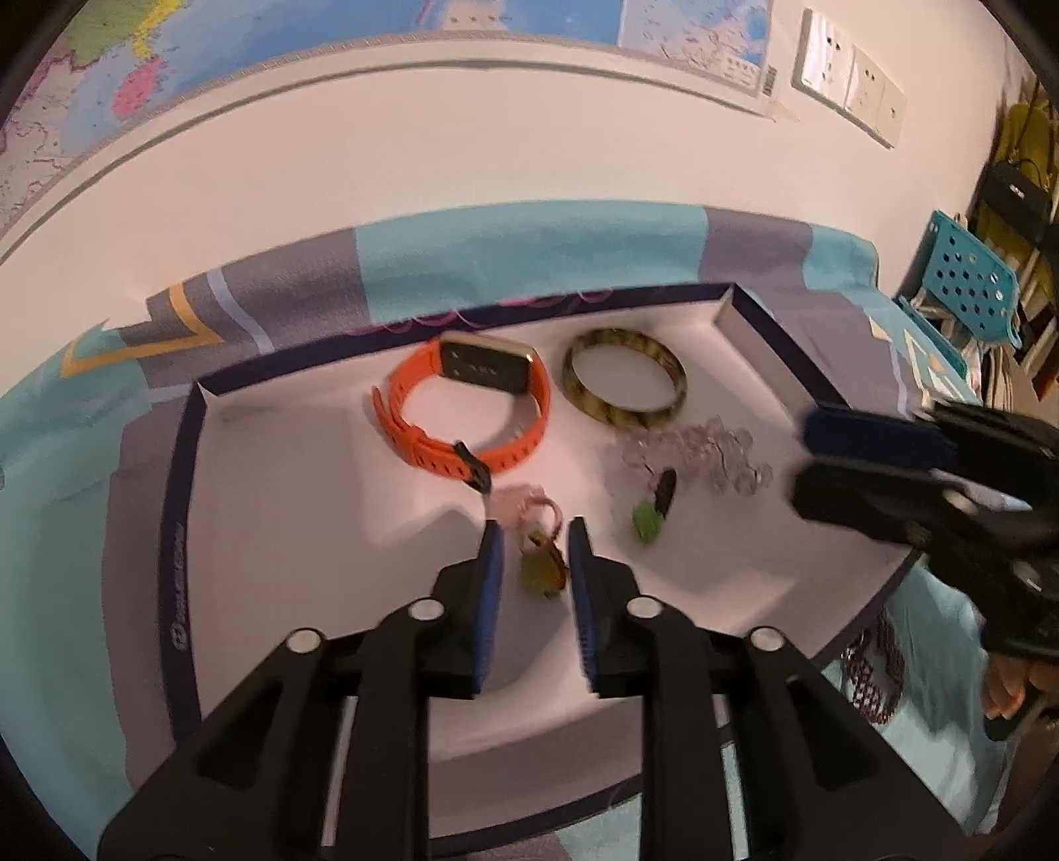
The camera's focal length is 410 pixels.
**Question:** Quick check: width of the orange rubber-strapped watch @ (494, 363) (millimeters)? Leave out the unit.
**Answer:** 68

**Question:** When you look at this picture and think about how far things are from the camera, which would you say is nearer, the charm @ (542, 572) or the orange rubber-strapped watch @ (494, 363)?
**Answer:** charm

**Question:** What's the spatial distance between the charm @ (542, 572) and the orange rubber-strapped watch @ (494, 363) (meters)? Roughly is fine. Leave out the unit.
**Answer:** 0.09

